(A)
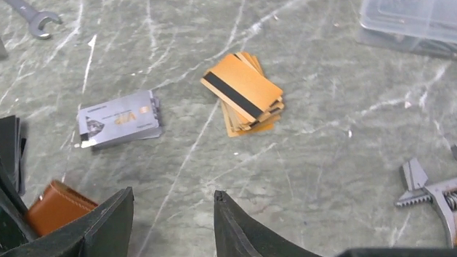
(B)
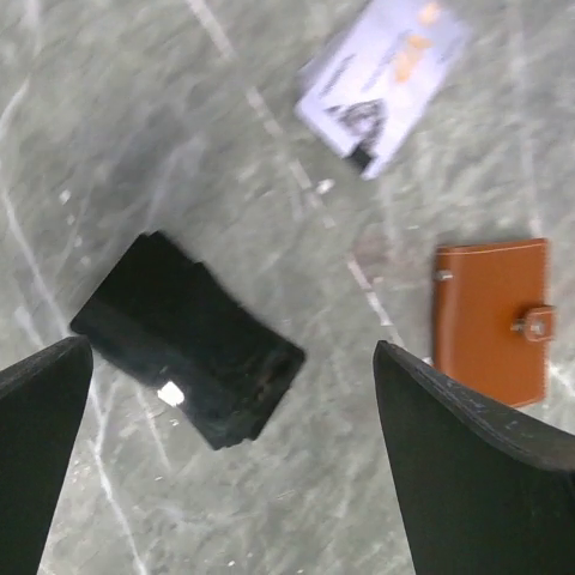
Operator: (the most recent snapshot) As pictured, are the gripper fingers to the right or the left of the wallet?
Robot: Left
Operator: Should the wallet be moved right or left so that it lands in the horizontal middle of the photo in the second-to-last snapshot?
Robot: Right
